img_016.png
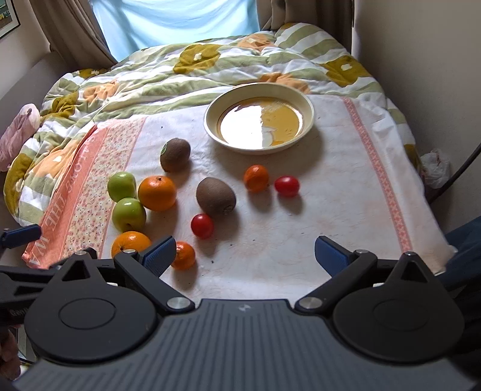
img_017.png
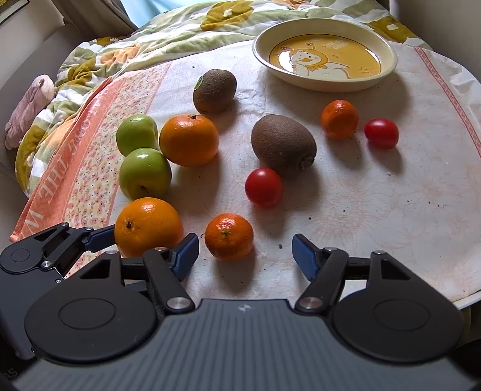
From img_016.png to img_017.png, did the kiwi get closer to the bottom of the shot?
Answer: no
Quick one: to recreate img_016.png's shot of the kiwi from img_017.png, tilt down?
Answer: no
